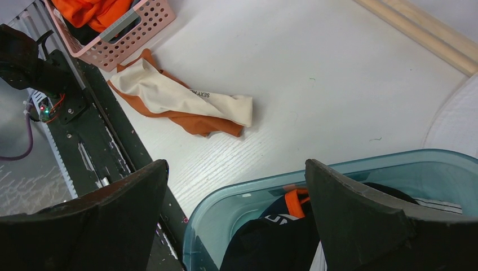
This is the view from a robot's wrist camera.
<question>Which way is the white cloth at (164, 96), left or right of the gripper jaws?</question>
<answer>left</answer>
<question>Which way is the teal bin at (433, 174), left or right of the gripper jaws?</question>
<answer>right</answer>
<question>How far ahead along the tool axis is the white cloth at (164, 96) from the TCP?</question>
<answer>~9.6 in</answer>
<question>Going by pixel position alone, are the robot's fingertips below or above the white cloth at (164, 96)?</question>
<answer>below</answer>
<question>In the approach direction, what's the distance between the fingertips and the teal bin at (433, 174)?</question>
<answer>~2.4 in</answer>
